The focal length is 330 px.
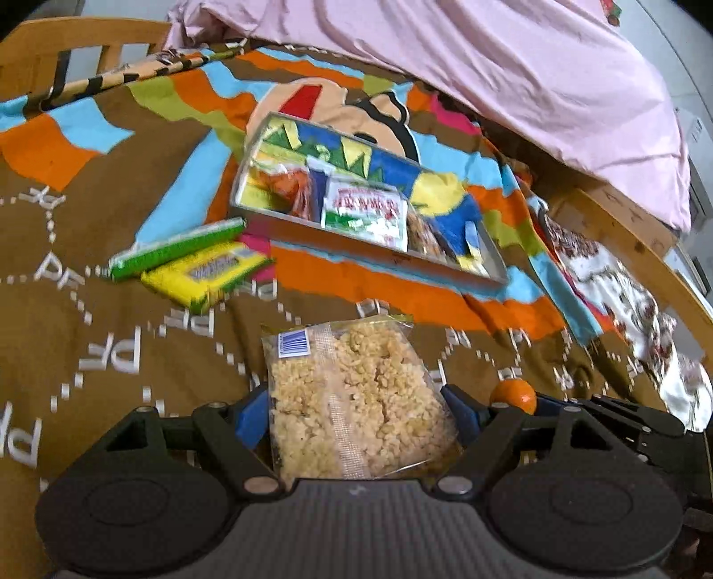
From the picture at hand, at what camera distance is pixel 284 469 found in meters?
0.106

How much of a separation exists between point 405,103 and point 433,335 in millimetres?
515

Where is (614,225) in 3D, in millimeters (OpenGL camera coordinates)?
(591, 195, -577)

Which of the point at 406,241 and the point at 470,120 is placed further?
the point at 470,120

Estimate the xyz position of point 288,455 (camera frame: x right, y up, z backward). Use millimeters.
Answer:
(-25, -52, -108)

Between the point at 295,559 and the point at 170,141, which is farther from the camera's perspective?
the point at 170,141

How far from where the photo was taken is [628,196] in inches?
23.88

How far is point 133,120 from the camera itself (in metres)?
0.235

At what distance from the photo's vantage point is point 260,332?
0.643 ft

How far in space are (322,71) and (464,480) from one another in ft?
2.228

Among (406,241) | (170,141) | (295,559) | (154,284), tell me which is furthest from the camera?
(406,241)

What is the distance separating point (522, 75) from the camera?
54.8 centimetres

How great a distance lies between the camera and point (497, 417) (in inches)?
3.52

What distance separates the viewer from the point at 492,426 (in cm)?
8.4

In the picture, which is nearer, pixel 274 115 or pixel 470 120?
pixel 274 115

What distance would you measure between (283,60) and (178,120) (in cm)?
35.5

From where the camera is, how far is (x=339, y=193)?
360 mm

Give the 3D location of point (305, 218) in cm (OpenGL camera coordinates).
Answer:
(-5.5, 9.4, -32.8)

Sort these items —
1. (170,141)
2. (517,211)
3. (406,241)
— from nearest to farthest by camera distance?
1. (170,141)
2. (406,241)
3. (517,211)

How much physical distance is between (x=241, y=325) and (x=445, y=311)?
8.22 inches

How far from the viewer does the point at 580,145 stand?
24.10 inches

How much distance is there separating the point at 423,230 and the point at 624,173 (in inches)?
27.68

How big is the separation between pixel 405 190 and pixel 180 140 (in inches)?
13.49
